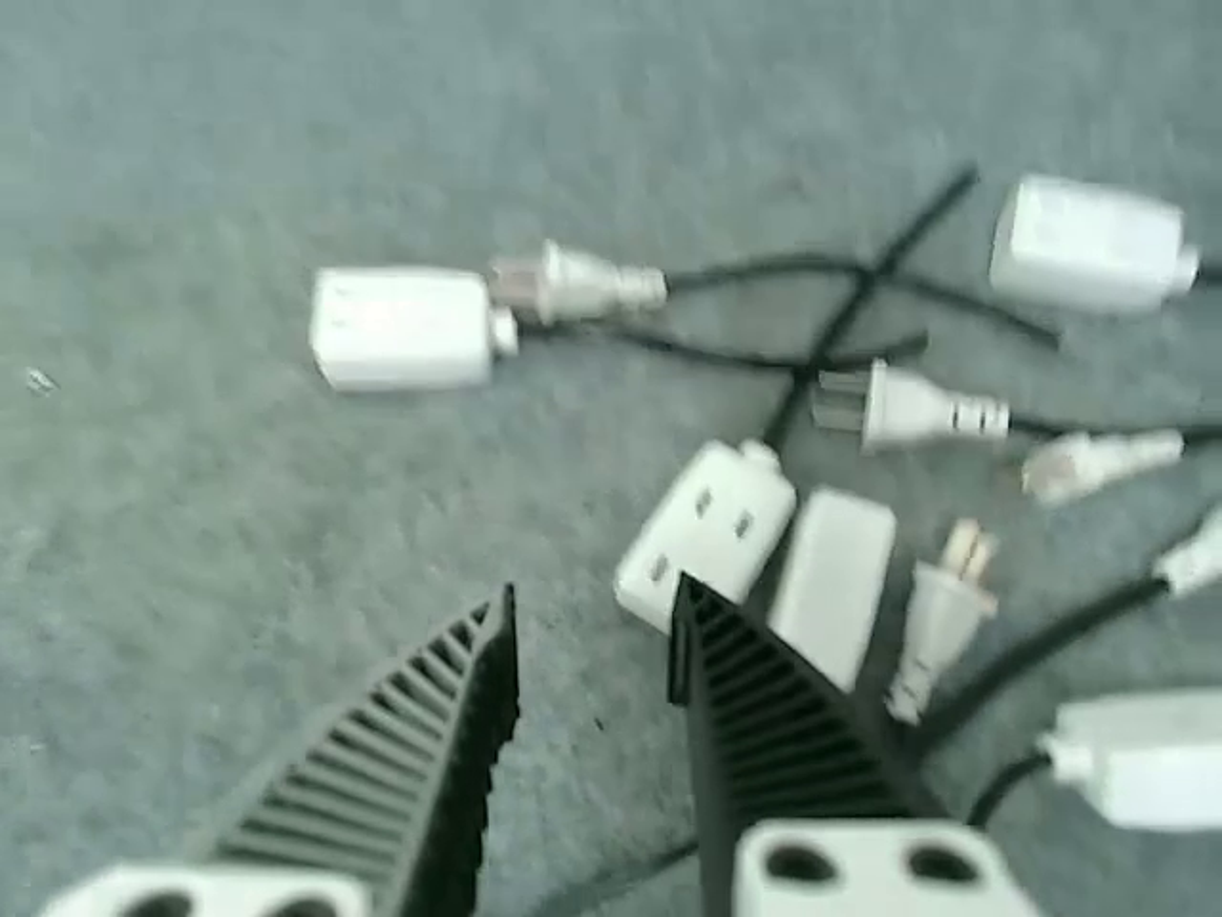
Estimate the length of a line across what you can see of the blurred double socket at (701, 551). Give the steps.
Actual span: about 5.2 cm
Endpoints: (652, 625), (770, 449)
Apparent span = sqrt((770 - 652)^2 + (625 - 449)^2) = 212 px
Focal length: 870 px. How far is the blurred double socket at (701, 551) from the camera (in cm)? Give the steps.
Distance from the camera = focal length * actual span / apparent span = 870 * 5.2 / 212 = 21.3 cm
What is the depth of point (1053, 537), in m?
0.222
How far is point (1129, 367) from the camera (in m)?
0.234
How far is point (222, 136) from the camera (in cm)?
26.4
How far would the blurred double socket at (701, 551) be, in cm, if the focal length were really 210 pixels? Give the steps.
Distance from the camera = focal length * actual span / apparent span = 210 * 5.2 / 212 = 5.2 cm
